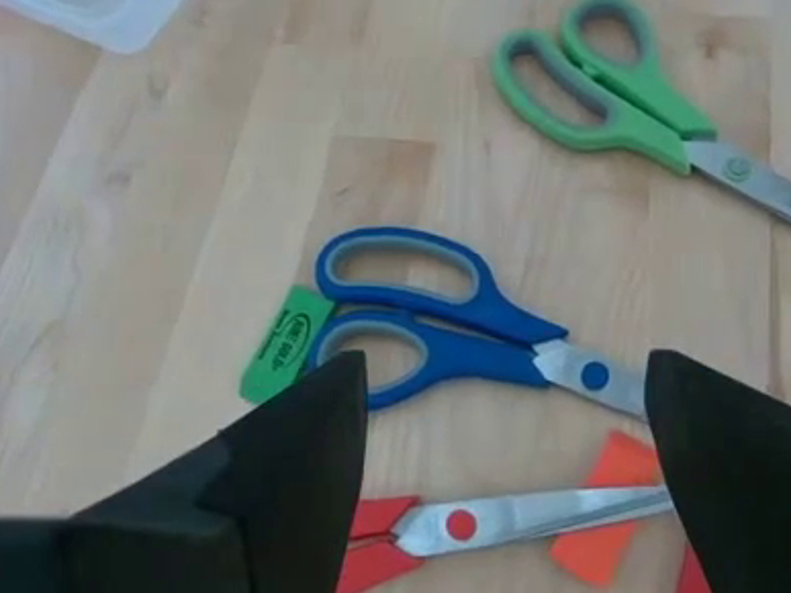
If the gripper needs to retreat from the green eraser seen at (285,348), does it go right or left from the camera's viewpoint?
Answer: right
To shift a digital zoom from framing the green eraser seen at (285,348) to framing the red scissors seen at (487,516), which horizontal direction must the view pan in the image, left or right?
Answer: right
